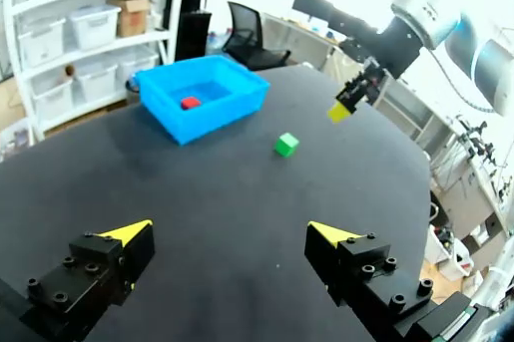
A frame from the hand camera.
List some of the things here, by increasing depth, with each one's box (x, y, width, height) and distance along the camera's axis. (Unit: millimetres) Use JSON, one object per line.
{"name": "green cube", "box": [274, 133, 25, 25], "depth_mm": 373}
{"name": "red cube", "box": [181, 97, 20, 13], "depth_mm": 392}
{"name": "blue plastic bin", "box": [136, 55, 133, 90], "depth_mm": 509}
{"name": "white plastic storage box", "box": [70, 5, 51, 45], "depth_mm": 867}
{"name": "white metal shelf", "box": [21, 30, 149, 49], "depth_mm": 889}
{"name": "white plastic storage box", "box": [75, 54, 44, 48], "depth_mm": 1130}
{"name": "white metal shelf", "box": [39, 84, 87, 48], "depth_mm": 1169}
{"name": "white plastic storage box", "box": [113, 46, 46, 41], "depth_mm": 1346}
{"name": "black office chair", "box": [223, 2, 67, 69], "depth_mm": 1662}

